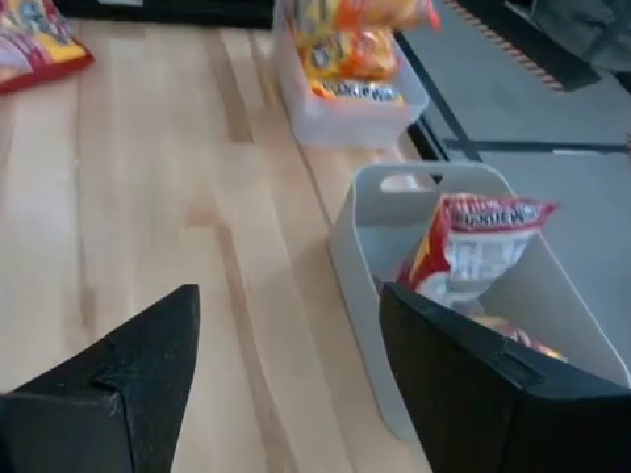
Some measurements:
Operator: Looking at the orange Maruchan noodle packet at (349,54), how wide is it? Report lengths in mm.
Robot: Just about 41 mm.
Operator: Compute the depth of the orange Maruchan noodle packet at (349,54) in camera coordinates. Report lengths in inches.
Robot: I'd say 15.6 in.
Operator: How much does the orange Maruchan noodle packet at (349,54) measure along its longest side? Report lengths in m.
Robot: 0.089 m or so.
